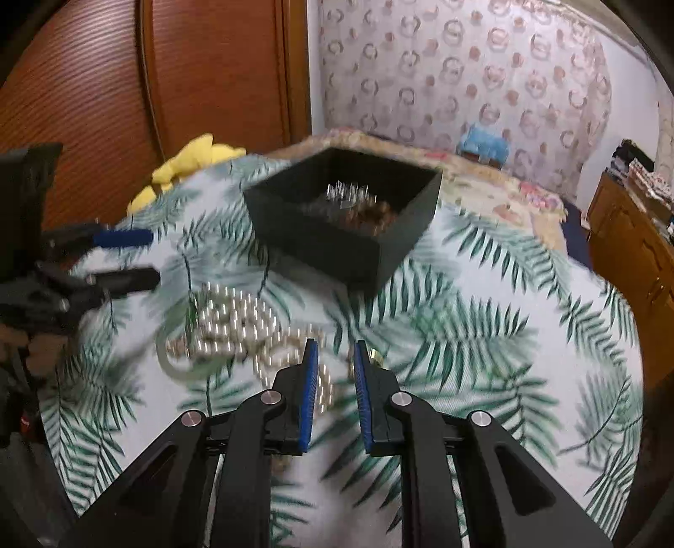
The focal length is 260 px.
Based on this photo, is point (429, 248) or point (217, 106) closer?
point (429, 248)

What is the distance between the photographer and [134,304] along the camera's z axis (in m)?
0.192

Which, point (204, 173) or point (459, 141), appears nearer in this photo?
point (204, 173)

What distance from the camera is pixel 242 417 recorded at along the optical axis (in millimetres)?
67

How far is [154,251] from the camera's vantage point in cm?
24.2

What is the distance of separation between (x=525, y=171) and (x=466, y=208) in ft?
4.011

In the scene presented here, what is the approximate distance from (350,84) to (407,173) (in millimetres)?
2108

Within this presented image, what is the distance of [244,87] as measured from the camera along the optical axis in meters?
0.863

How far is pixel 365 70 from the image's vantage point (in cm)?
151.7

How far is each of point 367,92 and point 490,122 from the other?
99.0 centimetres

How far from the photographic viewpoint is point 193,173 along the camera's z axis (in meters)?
0.601

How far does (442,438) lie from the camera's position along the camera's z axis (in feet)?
0.194

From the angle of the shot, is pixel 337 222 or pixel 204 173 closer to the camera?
pixel 337 222

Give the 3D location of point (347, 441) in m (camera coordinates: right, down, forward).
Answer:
(0.007, 0.084, 0.122)

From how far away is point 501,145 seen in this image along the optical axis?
137.3 cm

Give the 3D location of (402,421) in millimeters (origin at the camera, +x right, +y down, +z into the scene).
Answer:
(21, 43, 71)

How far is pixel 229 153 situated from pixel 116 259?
56.3cm
